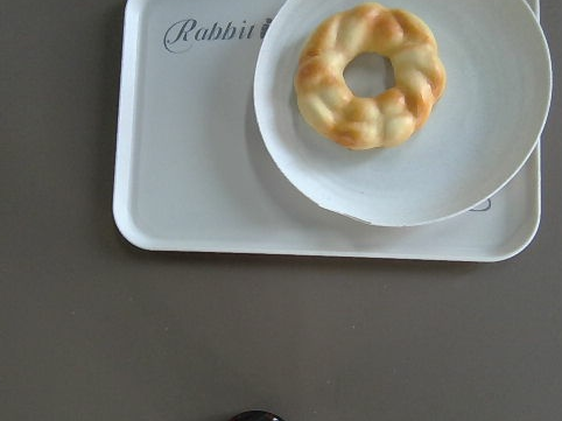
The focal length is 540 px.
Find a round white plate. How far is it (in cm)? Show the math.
Pixel: (479, 133)
Edge pixels: (254, 90), (550, 90)
Size in pixels = 550 - 254 = 296 px
Actual size ≈ 20.1 cm
Depth = focal length × actual size / size in pixels = 540 × 20.1 / 296 = 36.7 cm
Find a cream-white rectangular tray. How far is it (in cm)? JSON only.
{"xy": [199, 186], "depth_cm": 41.8}
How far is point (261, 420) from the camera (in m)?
0.378
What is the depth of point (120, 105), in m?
0.426
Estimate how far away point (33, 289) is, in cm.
43.5
